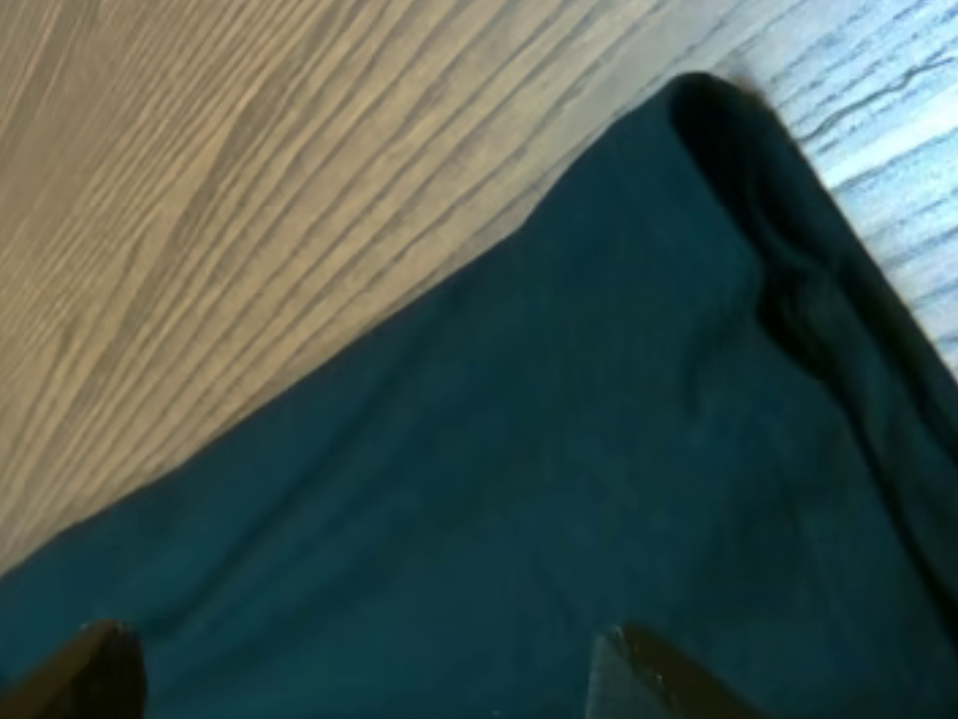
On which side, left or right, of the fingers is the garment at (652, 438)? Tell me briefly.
From what I can see, right.
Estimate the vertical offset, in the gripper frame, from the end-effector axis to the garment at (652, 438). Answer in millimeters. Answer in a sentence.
Move 38 mm down.
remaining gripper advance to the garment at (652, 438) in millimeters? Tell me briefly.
Approx. 113 mm.
